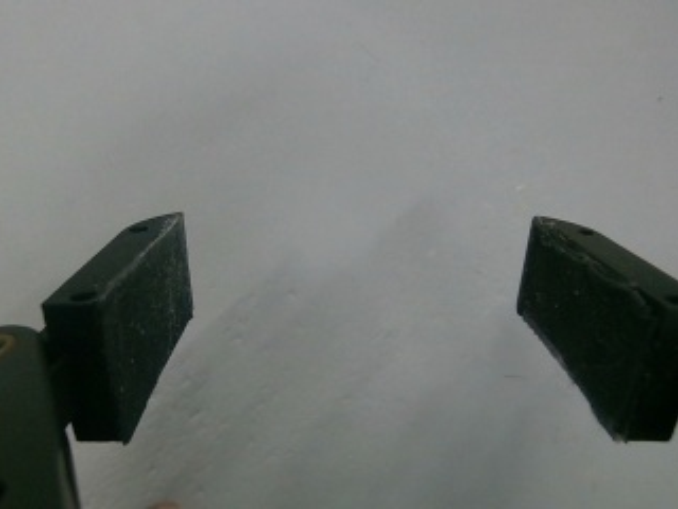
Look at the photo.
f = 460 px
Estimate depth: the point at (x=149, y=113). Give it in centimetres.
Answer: 15.5 cm
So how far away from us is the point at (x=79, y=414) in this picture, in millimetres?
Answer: 73 mm
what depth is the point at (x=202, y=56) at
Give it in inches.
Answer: 6.5 in
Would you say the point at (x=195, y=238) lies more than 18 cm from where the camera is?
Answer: No
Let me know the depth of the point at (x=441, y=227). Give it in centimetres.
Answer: 14.7 cm
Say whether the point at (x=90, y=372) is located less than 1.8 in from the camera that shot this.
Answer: No
